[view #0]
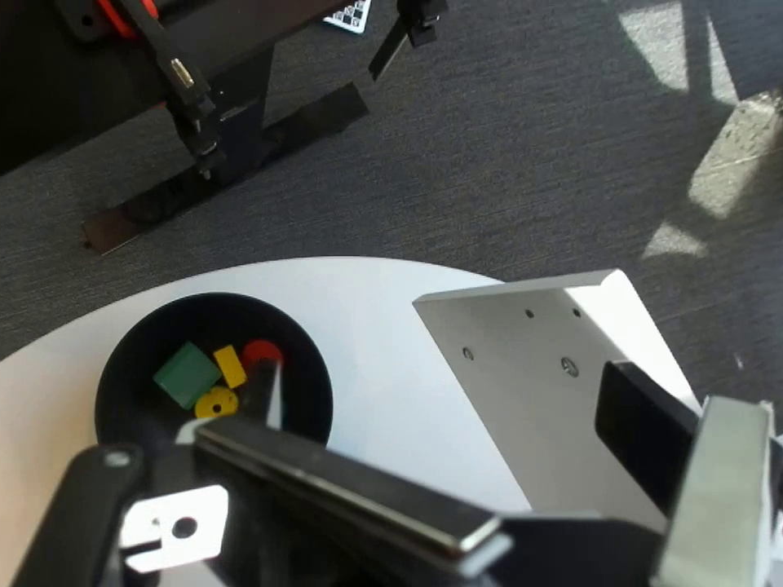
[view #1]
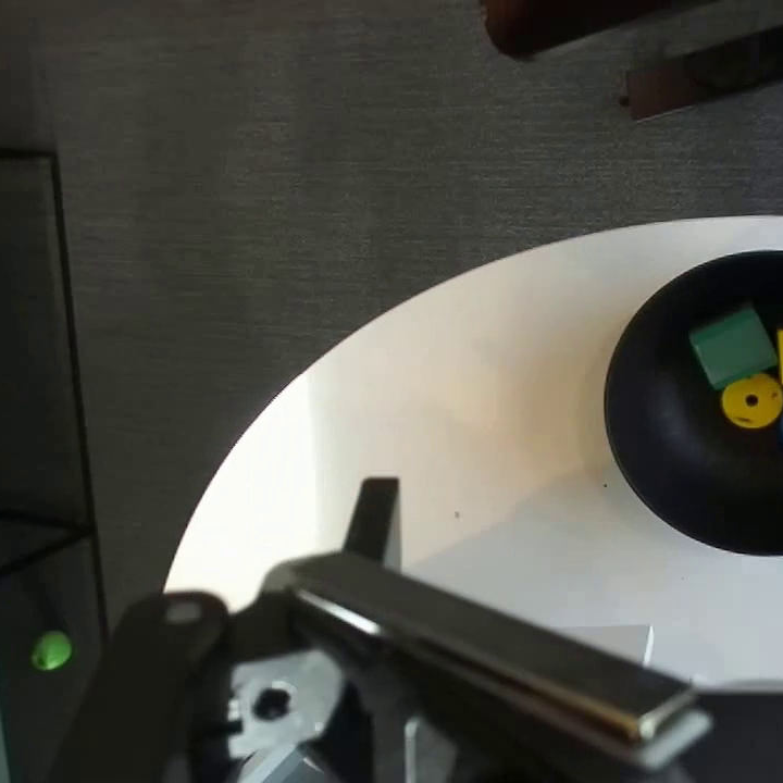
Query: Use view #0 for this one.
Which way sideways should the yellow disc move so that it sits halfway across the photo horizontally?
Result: Right.
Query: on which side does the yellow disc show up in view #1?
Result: Right.
